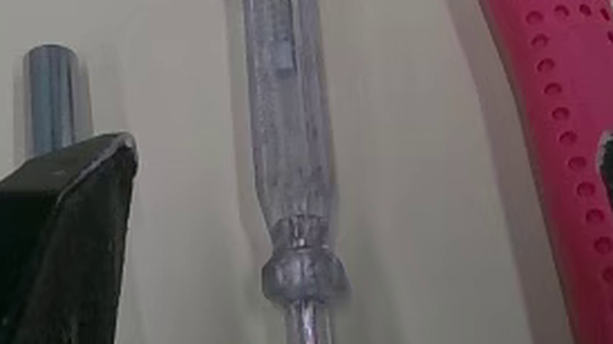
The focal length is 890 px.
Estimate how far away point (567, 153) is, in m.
0.14
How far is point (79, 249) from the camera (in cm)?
8.0
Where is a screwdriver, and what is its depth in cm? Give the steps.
Position in the image: (305, 278)
Opposite edges: (265, 269), (341, 263)
Size in pixels = √((341 - 265)² + (269 - 263)²) = 76 px
Real size ≈ 1.2 cm
Distance from the camera = focal length · real size / size in pixels = 890 · 1.2 / 76 = 14.1 cm
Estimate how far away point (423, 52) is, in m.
0.17
